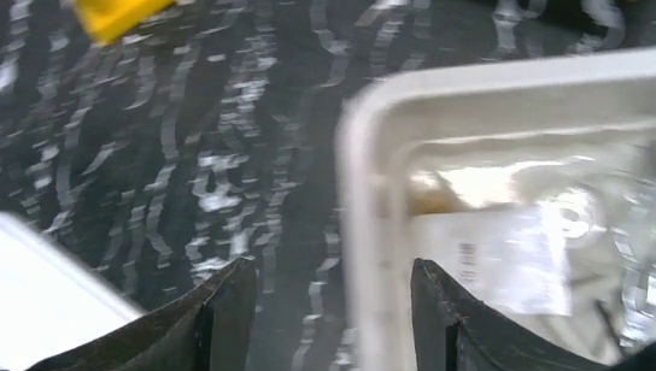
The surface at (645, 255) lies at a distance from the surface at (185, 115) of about 0.328m.
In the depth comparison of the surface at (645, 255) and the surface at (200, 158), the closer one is the surface at (645, 255).
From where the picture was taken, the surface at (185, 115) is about 0.388m away.
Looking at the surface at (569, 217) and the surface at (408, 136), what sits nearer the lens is the surface at (408, 136).
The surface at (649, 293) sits 0.319m from the camera.
